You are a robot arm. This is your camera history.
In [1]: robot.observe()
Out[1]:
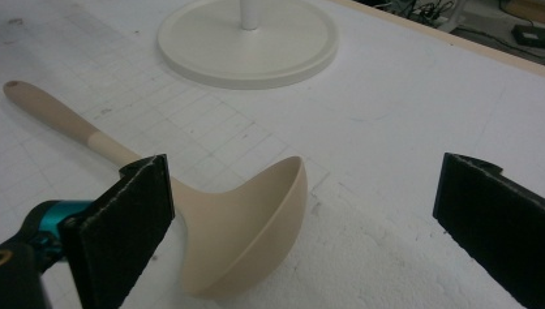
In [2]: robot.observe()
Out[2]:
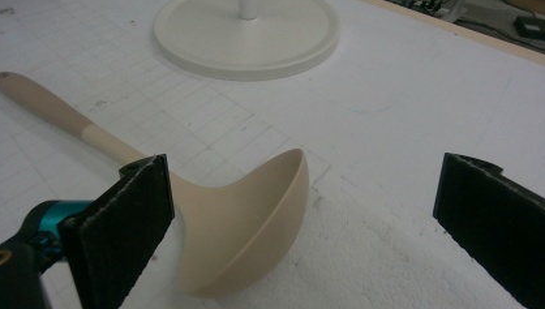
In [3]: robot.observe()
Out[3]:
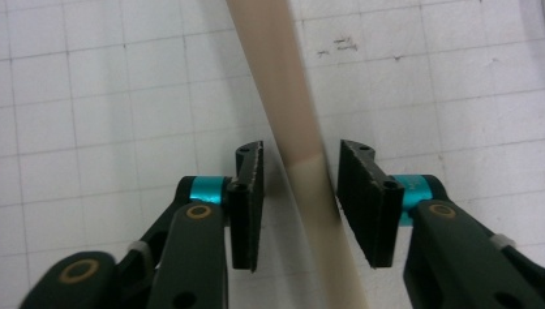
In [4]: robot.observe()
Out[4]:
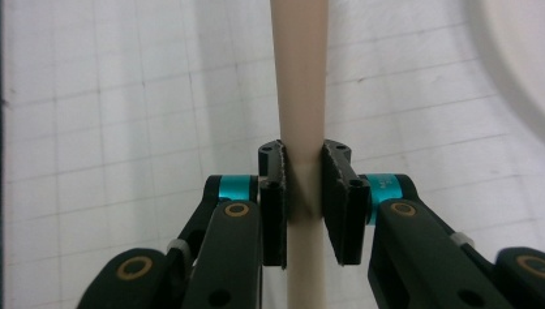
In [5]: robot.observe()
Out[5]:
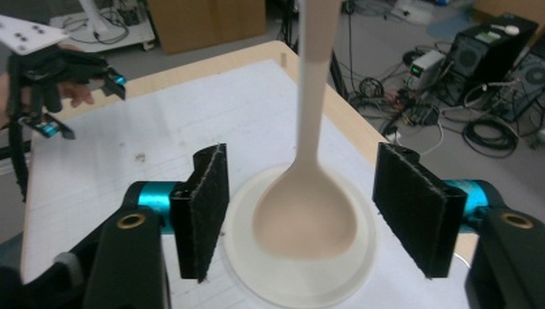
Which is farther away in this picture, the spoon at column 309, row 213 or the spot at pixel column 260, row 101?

The spot at pixel column 260, row 101 sits farther back.

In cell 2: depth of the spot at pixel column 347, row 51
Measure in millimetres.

I'd estimate 299 millimeters.

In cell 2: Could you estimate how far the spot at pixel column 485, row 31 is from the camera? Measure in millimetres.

Estimated at 1568 millimeters.

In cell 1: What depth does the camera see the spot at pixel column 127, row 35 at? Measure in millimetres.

Looks like 336 millimeters.

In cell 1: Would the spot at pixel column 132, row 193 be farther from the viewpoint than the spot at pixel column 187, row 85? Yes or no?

No.

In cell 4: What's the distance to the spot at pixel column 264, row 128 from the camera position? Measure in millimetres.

138 millimeters from the camera.

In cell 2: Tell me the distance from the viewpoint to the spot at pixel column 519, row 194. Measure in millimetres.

The spot at pixel column 519, row 194 sits about 66 millimeters away.

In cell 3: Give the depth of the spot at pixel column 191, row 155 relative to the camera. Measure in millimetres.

Roughly 112 millimeters.

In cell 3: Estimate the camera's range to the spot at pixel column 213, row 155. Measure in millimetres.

Its depth is about 112 millimeters.

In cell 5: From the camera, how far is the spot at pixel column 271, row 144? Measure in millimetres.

It's 497 millimeters away.

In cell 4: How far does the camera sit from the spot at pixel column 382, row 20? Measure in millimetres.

I'd say 145 millimeters.

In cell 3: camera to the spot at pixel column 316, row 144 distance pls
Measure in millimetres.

Around 97 millimeters.

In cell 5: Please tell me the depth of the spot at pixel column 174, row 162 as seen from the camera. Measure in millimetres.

It's roughly 477 millimeters from the lens.

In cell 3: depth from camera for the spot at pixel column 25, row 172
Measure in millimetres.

Roughly 114 millimeters from the viewpoint.

